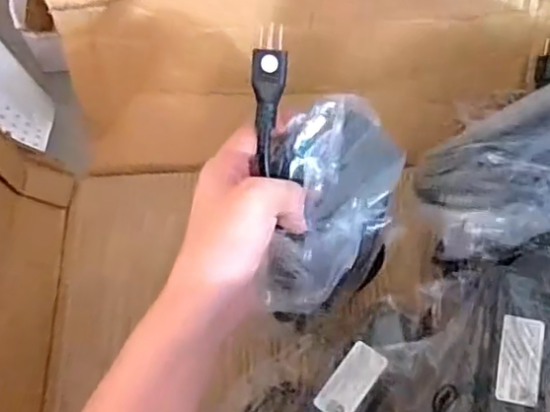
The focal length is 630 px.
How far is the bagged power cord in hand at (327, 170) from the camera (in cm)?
40.5
